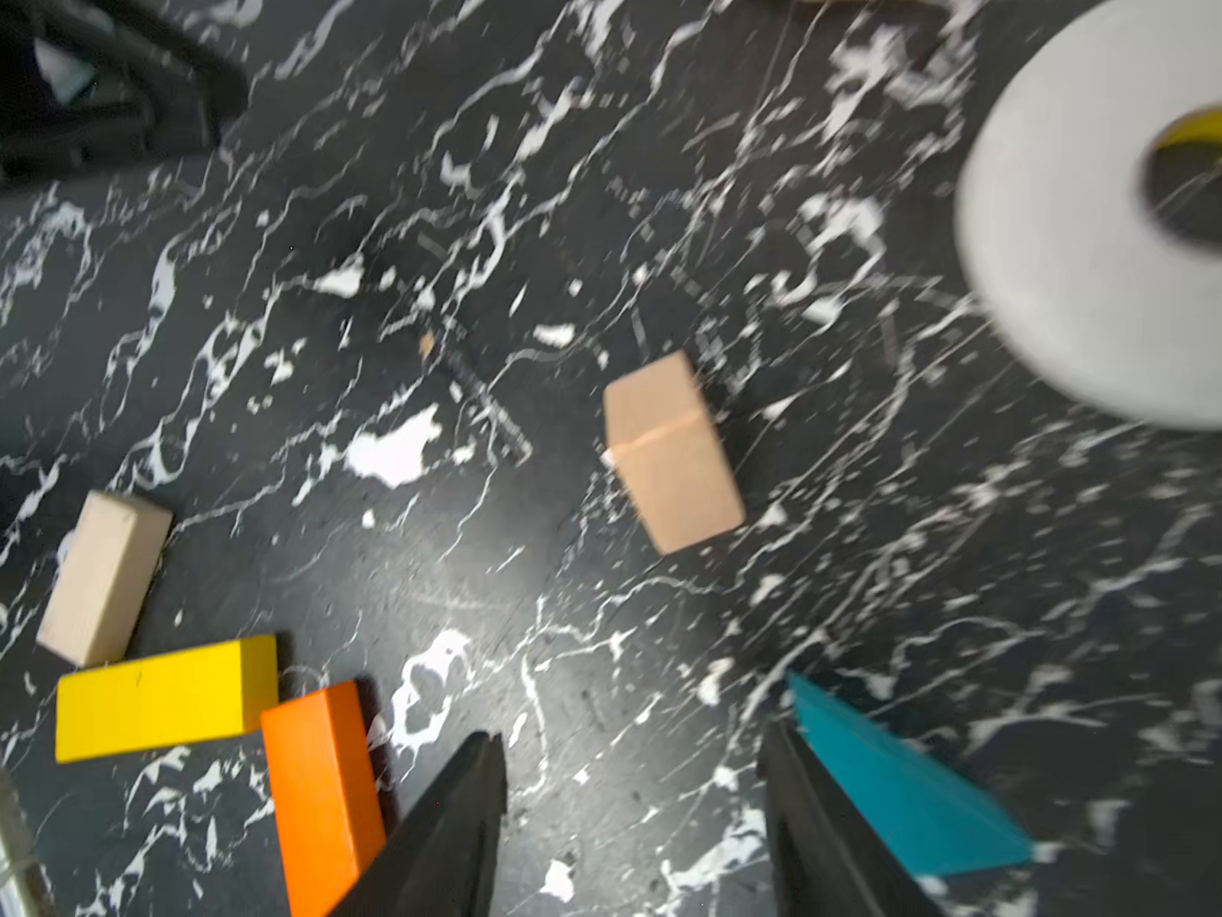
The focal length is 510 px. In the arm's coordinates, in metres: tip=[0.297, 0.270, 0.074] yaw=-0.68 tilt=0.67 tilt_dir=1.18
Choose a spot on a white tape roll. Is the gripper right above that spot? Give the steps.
White tape roll: at (1182, 335)
Going straight down, the gripper lands at: (685, 679)
Offset right in the image ~ 0.133 m
Offset up in the image ~ 0.088 m
Image right, in the arm's axes = (cos(yaw), sin(yaw)) = (cos(-0.68), sin(-0.68)) = (0.778, -0.629)
Image up, in the arm's axes = (-sin(yaw), cos(yaw)) = (0.629, 0.778)
Move = offset right * image right + offset up * image up = 0.133 * (0.778, -0.629) + 0.088 * (0.629, 0.778) = (0.159, -0.015) m
Target = tip + move = (0.297, 0.270) + (0.159, -0.015) = (0.456, 0.255) m
Length of the move = sqrt(0.159**2 + (-0.015)**2) = 0.160 m
Lined up (within 0.02 m)? 0.160 >= 0.02, so no
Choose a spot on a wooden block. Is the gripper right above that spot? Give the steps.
Wooden block: at (194, 695)
Going straight down, the gripper lands at: (685, 679)
Offset right in the image ~ -0.176 m
Offset up in the image ~ -0.013 m
Image right, in the arm's axes = (cos(yaw), sin(yaw)) = (cos(-0.68), sin(-0.68)) = (0.778, -0.629)
Image up, in the arm's axes = (-sin(yaw), cos(yaw)) = (0.629, 0.778)
Move = offset right * image right + offset up * image up = -0.176 * (0.778, -0.629) + (-0.013) * (0.629, 0.778) = (-0.145, 0.101) m
Target = tip + move = (0.297, 0.270) + (-0.145, 0.101) = (0.152, 0.371) m
Length of the move = sqrt((-0.145)**2 + 0.101**2) = 0.177 m
Lined up (within 0.02 m)? 0.177 >= 0.02, so no
